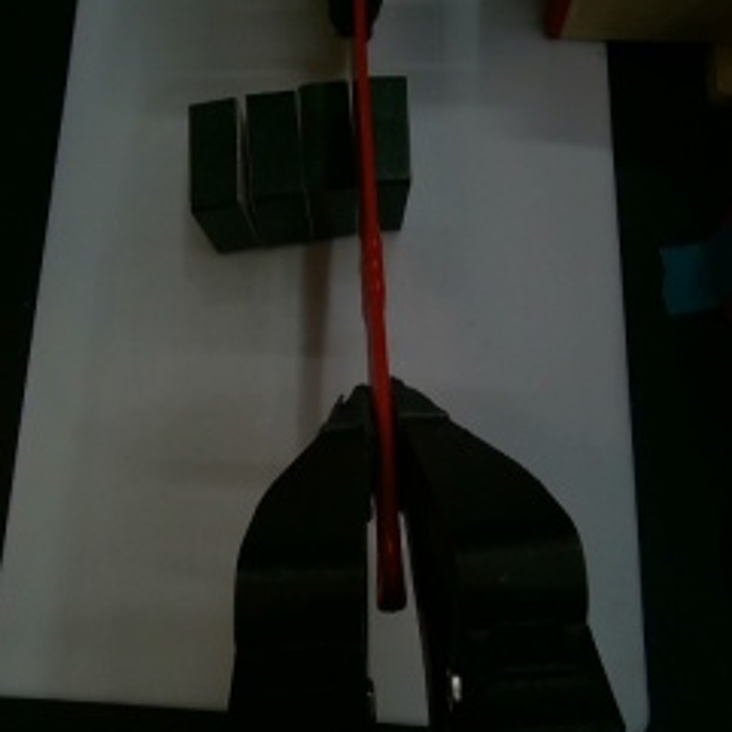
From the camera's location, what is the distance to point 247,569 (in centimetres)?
7.2

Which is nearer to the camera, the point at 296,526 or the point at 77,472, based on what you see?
the point at 296,526

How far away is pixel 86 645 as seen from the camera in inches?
7.67

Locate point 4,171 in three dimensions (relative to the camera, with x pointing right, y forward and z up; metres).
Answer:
(-0.170, 0.218, 0.068)

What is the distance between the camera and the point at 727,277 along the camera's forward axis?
20.4cm

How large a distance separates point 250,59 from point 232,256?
0.242ft

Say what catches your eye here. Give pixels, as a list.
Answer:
- blade (369,214)

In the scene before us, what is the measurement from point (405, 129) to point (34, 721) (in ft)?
0.757

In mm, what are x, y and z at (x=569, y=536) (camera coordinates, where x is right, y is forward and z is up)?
(32, 74, -20)

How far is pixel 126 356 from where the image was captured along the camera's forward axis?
208 millimetres

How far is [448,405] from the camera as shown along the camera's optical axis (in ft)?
0.671

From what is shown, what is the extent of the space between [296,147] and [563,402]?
13.6cm

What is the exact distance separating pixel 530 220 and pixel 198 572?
0.184m

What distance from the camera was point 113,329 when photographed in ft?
0.688

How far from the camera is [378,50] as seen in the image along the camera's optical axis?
0.223 meters

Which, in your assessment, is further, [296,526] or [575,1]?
[575,1]

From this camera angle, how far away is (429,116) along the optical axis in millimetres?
219

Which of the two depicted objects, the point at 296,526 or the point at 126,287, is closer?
the point at 296,526
